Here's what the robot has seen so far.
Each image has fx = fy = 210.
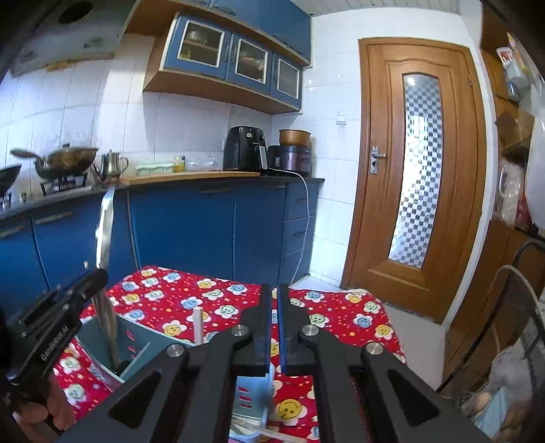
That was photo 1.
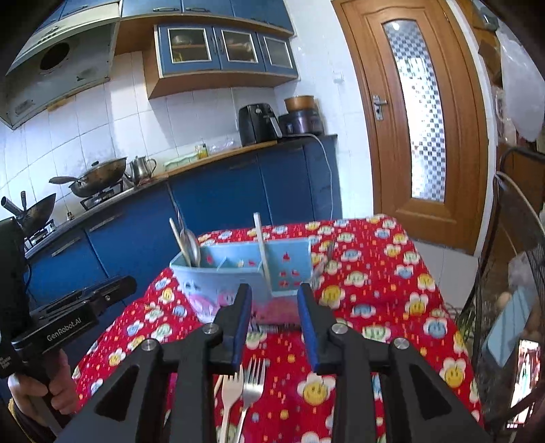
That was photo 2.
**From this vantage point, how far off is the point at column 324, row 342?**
I'd estimate 7.2 cm.

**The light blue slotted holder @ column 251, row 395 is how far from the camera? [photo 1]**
16.1 cm or so.

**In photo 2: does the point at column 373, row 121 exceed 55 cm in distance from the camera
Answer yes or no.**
Yes.

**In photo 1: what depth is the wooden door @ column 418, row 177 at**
101.6 cm, roughly.

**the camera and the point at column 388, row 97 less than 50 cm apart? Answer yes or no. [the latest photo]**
No.

